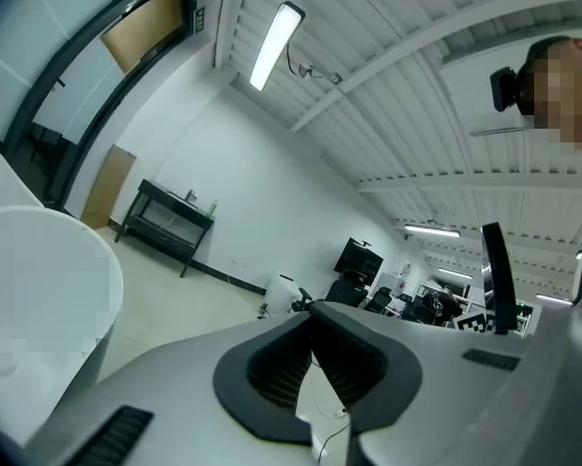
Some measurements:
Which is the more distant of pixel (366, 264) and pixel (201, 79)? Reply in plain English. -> Comparing pixel (366, 264) with pixel (201, 79), the object at greater depth is pixel (366, 264).
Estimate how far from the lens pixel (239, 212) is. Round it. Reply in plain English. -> Pixel (239, 212) has a depth from the camera of 2.5 m.
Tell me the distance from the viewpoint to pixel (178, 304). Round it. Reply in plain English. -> The estimated depth of pixel (178, 304) from the camera is 1.5 m.
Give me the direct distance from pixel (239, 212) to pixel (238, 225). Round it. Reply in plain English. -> Pixel (239, 212) and pixel (238, 225) sit about 0.2 m from each other.
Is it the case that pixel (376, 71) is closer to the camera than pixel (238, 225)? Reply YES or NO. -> YES.
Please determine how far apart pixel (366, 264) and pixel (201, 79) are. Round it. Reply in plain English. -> Taking depth into account, pixel (366, 264) and pixel (201, 79) are 4.2 m apart.
